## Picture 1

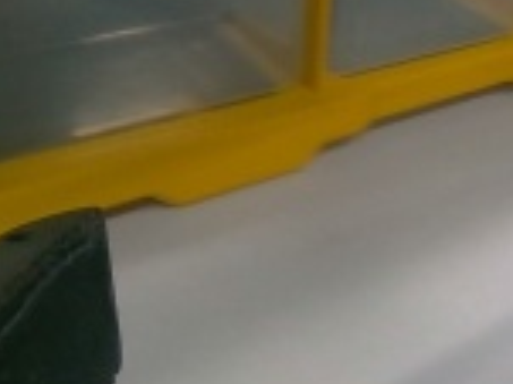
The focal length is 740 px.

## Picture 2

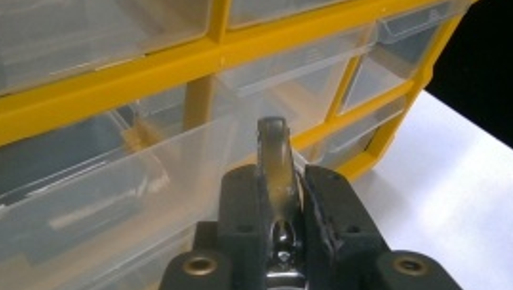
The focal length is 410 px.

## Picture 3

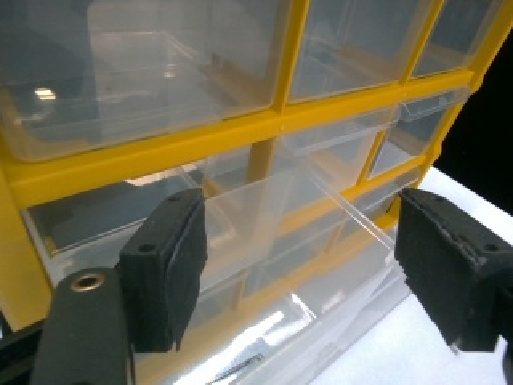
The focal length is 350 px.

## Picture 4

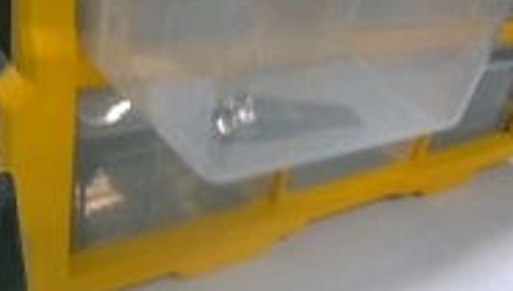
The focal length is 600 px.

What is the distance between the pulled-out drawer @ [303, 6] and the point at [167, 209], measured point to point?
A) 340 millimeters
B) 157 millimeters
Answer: B
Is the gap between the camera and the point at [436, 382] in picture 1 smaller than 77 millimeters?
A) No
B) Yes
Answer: A
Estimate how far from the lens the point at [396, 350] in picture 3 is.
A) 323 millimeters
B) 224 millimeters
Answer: A
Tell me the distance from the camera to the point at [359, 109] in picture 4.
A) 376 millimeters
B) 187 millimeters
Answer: B
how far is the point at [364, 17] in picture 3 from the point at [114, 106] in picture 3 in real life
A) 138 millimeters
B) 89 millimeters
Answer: A
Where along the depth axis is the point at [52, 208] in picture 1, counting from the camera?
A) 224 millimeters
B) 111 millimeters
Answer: A
